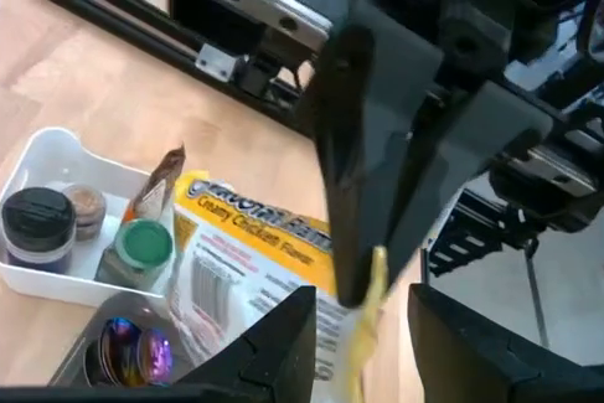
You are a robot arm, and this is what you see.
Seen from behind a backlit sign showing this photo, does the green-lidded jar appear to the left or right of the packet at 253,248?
right

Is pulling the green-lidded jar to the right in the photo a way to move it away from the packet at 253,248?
no

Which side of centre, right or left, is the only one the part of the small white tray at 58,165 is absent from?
right

